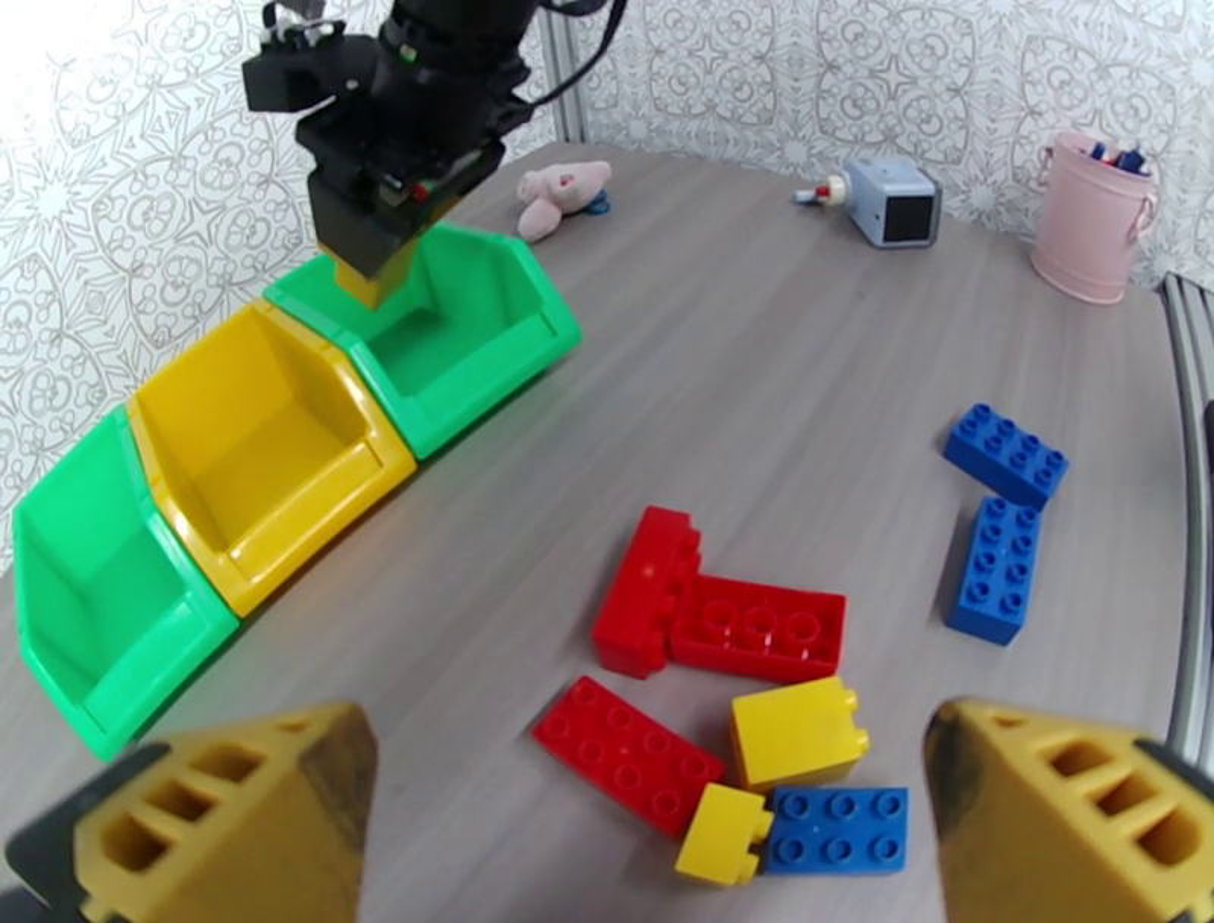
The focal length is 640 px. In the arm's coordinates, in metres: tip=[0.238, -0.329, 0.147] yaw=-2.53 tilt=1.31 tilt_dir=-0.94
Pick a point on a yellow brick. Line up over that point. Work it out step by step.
Yellow brick: pixel (730, 822)
Spot straight below the gripper: (675, 854)
Gap right in the image ~ 0.018 m
Gap up in the image ~ 0.010 m
Image right, in the arm's axes = (cos(yaw), sin(yaw)) = (cos(-2.53), sin(-2.53)) = (-0.819, -0.574)
Image up, in the arm's axes = (-sin(yaw), cos(yaw)) = (0.574, -0.819)
Move = gap right * image right + gap up * image up = 0.018 * (-0.819, -0.574) + 0.010 * (0.574, -0.819) = (-0.009, -0.019) m
Goal = tip + move = (0.238, -0.329) + (-0.009, -0.019) = (0.229, -0.348) m
Length of the move = sqrt((-0.009)**2 + (-0.019)**2) = 0.021 m
Lined up to begin with (within 0.02 m)? 0.021 >= 0.02, so no
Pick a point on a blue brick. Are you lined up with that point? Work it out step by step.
Blue brick: pixel (827, 831)
Spot straight below the gripper: (675, 854)
Gap right in the image ~ 0.050 m
Gap up in the image ~ 0.004 m
Image right, in the arm's axes = (cos(yaw), sin(yaw)) = (cos(-2.53), sin(-2.53)) = (-0.819, -0.574)
Image up, in the arm's axes = (-sin(yaw), cos(yaw)) = (0.574, -0.819)
Move = gap right * image right + gap up * image up = 0.050 * (-0.819, -0.574) + 0.004 * (0.574, -0.819) = (-0.039, -0.032) m
Goal = tip + move = (0.238, -0.329) + (-0.039, -0.032) = (0.199, -0.361) m
Length of the move = sqrt((-0.039)**2 + (-0.032)**2) = 0.050 m
Lined up (within 0.02 m)? 0.050 >= 0.02, so no
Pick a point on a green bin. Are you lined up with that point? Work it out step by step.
Green bin: pixel (478, 322)
Spot straight below the gripper: (675, 854)
Gap right in the image ~ -0.116 m
Gap up in the image ~ 0.322 m
Image right, in the arm's axes = (cos(yaw), sin(yaw)) = (cos(-2.53), sin(-2.53)) = (-0.819, -0.574)
Image up, in the arm's axes = (-sin(yaw), cos(yaw)) = (0.574, -0.819)
Move = gap right * image right + gap up * image up = -0.116 * (-0.819, -0.574) + 0.322 * (0.574, -0.819) = (0.280, -0.197) m
Goal = tip + move = (0.238, -0.329) + (0.280, -0.197) = (0.518, -0.526) m
Length of the move = sqrt(0.280**2 + (-0.197)**2) = 0.342 m
Lined up (within 0.02 m)? 0.342 >= 0.02, so no
